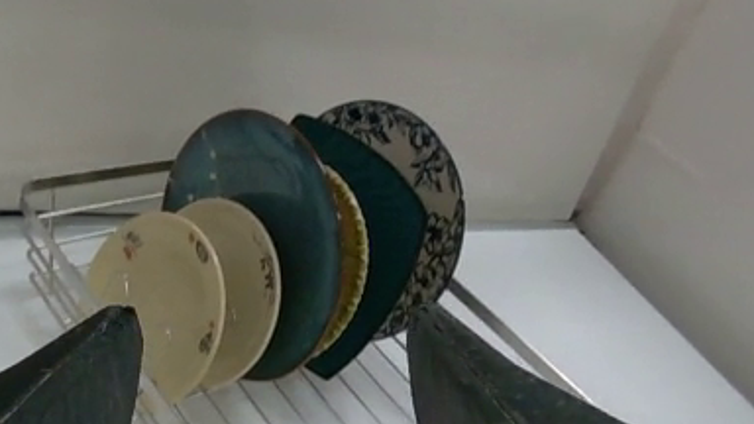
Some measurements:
Q: Along the approach axis only, how far from the fingertips to the small cream plate at (236, 232) (millimetres)? No need to be exact. Digits only.
A: 295
Q: Do you need to move left to be aligned with the small cream plate at (236, 232)? True or false?
A: True.
